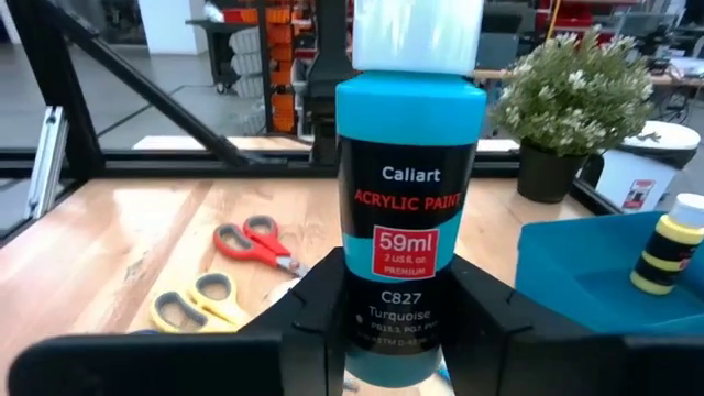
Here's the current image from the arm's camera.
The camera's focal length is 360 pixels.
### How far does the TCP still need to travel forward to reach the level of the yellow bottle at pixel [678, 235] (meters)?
about 0.192 meters

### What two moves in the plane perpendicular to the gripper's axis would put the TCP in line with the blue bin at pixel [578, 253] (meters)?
0.217 meters right, 0.121 meters down

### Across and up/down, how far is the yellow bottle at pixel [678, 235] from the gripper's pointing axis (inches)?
11.0 inches right, 3.4 inches down

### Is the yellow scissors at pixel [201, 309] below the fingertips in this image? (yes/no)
yes

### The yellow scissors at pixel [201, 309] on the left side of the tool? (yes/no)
yes

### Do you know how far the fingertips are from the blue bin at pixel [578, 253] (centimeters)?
about 33.5 centimeters

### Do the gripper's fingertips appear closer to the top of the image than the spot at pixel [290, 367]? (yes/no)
yes

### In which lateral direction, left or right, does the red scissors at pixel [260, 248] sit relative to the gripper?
left

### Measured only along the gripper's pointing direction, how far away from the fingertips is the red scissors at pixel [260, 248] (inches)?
about 9.7 inches

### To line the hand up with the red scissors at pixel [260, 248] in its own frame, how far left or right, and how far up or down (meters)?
0.113 meters left, 0.127 meters down

